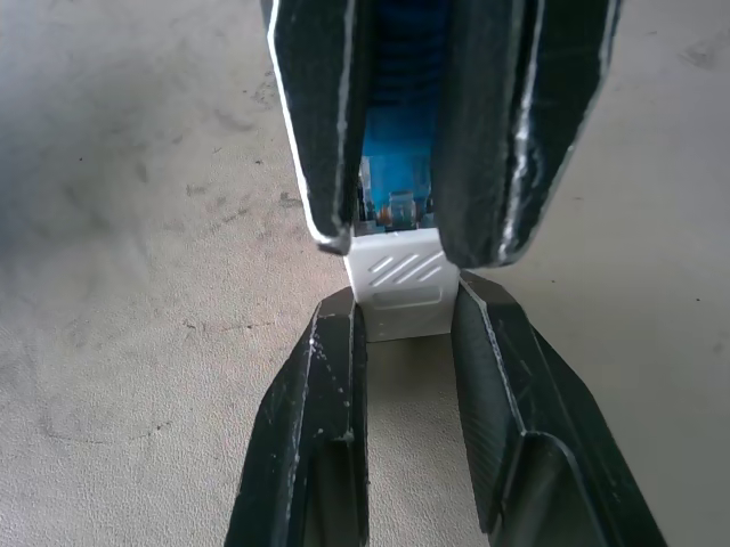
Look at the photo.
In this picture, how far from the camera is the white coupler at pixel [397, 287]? Estimated at 8.5 cm.
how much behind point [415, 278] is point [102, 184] Approximately 3.9 cm.
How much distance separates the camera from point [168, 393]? Close to 9.5 cm.
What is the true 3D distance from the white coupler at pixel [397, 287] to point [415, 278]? roughly 0.4 cm
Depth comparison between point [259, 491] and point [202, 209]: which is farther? It's point [202, 209].
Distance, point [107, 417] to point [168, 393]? About 1.3 cm apart.
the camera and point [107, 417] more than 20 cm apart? no
